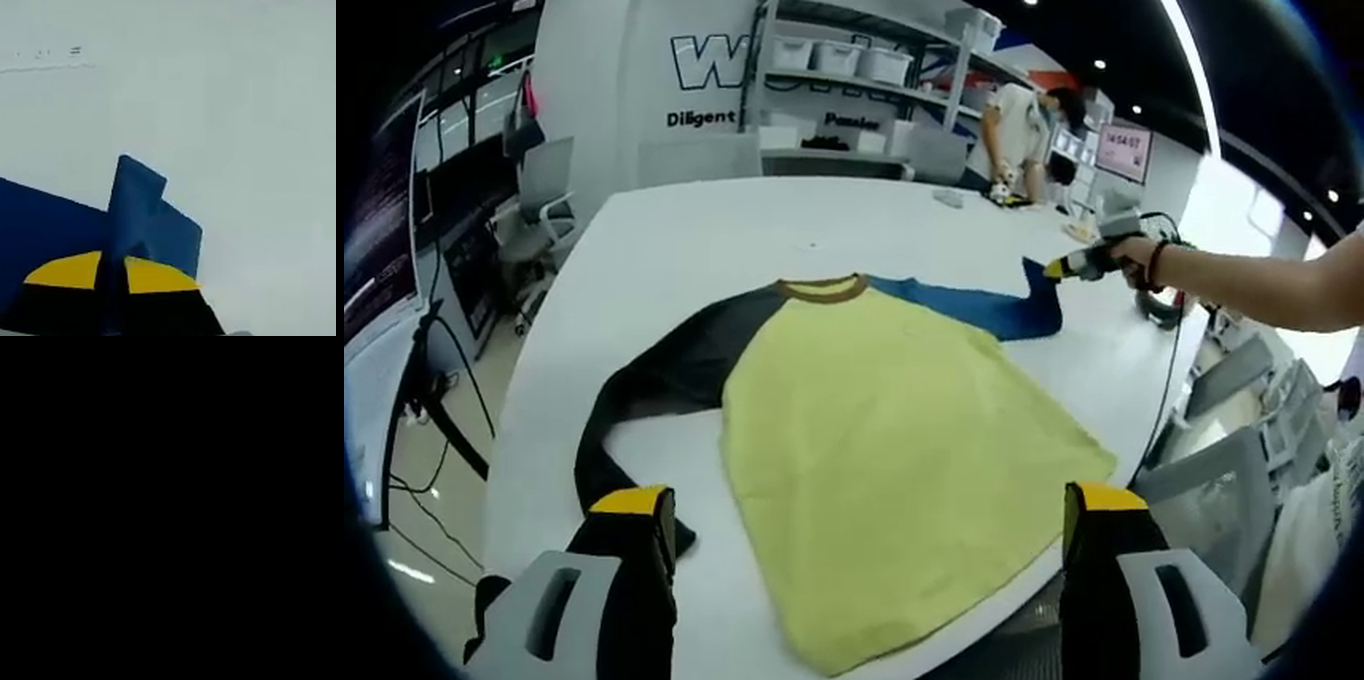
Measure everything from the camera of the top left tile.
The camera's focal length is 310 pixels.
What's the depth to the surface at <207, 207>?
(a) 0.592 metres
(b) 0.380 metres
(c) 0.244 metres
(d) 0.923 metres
c
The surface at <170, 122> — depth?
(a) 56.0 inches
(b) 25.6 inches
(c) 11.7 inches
c
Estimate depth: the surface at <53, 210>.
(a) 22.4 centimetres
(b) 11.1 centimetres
a
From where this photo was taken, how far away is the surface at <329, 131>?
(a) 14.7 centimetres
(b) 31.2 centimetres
b
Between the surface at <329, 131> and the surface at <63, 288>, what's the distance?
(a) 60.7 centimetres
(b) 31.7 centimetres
b
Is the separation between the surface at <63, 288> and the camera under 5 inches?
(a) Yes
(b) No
a
